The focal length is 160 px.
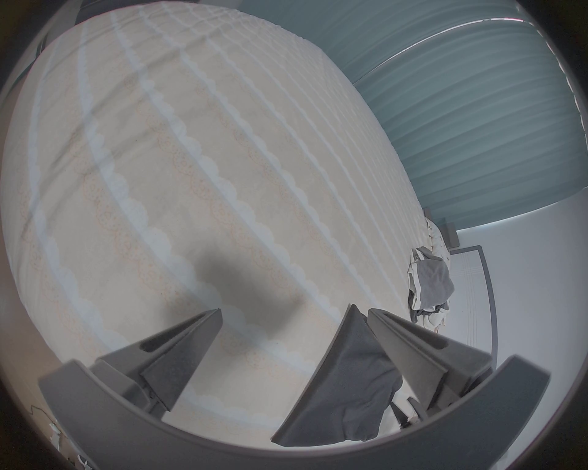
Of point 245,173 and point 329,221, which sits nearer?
point 245,173

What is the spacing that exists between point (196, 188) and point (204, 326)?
11.0 centimetres

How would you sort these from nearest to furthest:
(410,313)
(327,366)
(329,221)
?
(327,366) < (329,221) < (410,313)

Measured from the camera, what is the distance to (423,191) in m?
1.239

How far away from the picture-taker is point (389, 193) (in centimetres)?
47.6

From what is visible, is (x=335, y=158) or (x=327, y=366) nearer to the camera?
(x=327, y=366)

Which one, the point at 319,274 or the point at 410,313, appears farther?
the point at 410,313

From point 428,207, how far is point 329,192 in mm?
1693

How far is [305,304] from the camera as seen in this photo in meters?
0.171

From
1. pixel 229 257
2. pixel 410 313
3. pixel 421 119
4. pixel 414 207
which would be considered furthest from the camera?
pixel 421 119

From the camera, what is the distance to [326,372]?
152 mm

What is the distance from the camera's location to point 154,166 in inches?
4.01

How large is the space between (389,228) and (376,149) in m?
0.350

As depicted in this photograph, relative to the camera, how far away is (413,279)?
434mm

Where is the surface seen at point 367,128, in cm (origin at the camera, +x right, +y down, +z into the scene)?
(31.0, -44.9, 55.1)

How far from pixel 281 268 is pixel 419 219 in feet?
3.501

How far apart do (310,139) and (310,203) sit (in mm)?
128

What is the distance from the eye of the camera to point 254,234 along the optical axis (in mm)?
151

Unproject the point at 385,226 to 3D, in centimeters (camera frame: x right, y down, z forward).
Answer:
(24.0, -2.4, 37.9)

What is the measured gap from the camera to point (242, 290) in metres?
0.132

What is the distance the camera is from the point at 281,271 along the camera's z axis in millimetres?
161

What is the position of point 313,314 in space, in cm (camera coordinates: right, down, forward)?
(2.3, 9.4, 17.5)

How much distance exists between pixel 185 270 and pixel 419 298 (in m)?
0.592
